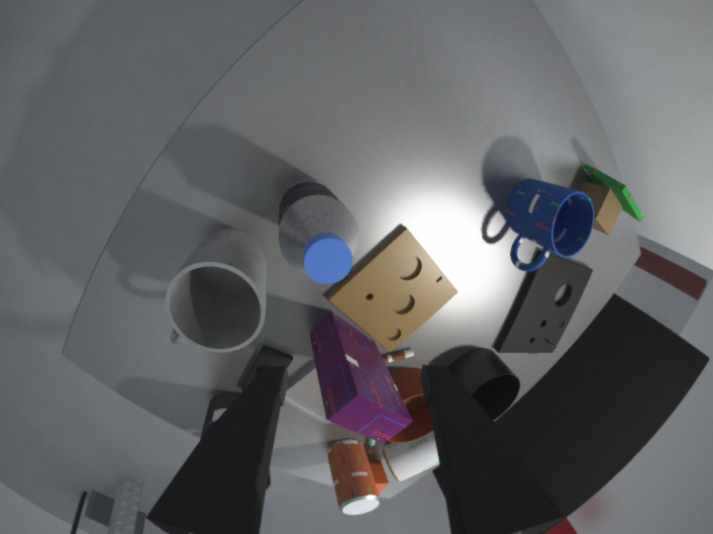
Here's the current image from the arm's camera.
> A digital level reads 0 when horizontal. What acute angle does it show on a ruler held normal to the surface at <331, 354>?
approximately 0 degrees
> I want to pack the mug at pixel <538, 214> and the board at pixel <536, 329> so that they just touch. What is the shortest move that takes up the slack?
approximately 3.4 cm
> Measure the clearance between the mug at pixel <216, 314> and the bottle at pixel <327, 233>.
approximately 3.3 cm
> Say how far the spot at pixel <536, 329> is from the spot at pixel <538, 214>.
approximately 24.2 cm
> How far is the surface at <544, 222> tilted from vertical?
approximately 0 degrees
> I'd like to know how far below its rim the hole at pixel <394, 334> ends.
approximately 0.5 cm
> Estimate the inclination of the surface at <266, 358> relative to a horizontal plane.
approximately 0 degrees
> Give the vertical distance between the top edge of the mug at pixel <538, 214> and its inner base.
approximately 8.5 cm
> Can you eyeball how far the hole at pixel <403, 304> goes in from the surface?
approximately 0.7 cm
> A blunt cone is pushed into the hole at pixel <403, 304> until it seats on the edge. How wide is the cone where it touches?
approximately 3.0 cm
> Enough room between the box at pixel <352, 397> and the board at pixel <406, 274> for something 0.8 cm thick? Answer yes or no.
no
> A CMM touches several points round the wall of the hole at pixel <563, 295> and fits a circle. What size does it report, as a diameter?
approximately 4.4 cm
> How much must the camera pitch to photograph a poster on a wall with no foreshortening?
approximately 64 degrees
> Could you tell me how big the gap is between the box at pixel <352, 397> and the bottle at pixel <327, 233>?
approximately 10.0 cm
